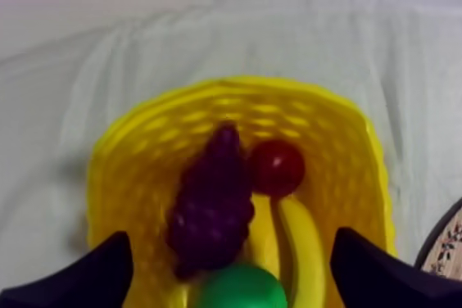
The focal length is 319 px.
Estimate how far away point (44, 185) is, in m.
0.326
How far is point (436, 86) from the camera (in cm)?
30.2
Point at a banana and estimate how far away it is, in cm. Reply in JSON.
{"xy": [302, 247], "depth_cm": 25.7}
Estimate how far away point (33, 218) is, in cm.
32.0
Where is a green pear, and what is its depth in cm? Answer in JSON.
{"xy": [242, 289], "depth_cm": 23.0}
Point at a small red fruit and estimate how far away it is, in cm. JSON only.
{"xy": [277, 166], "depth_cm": 26.6}
